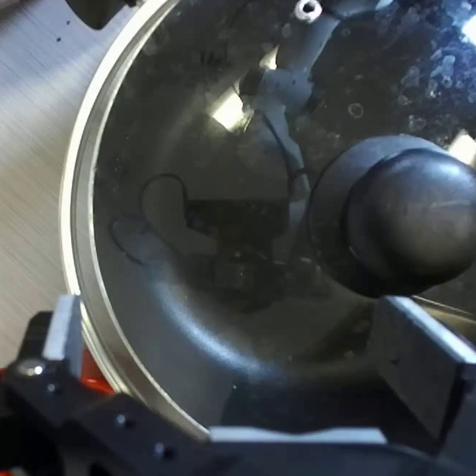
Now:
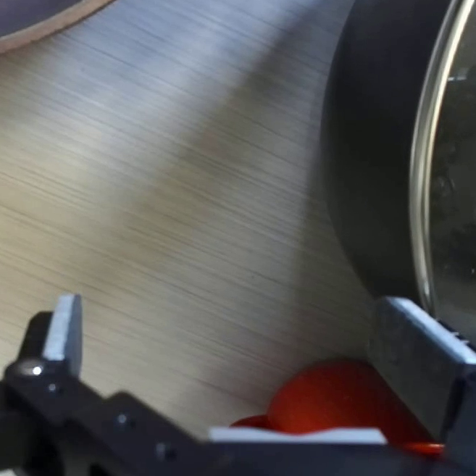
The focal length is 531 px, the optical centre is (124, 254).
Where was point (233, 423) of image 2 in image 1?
hidden
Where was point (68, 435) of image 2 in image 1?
on the gripper
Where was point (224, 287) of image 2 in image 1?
[40, 262]
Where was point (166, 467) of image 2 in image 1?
on the gripper
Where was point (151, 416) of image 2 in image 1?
on the gripper
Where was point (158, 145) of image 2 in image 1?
[22, 139]
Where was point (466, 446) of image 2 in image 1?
on the gripper
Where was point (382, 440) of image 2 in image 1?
on the gripper
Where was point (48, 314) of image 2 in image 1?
on the gripper
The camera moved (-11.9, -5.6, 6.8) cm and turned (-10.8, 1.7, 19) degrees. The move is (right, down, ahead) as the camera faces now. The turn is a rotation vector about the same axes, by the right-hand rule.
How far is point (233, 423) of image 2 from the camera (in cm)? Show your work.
In image 1: hidden, so can't triangulate
Estimated depth ≈ 28.9 cm
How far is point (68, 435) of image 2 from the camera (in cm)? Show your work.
In image 1: it moves with the camera, so can't triangulate
Estimated depth ≈ 9.6 cm
